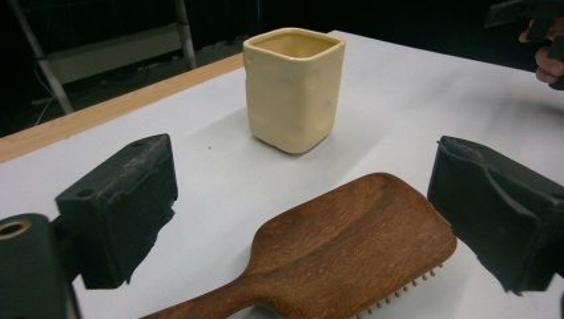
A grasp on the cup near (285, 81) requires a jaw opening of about 0.10 m.
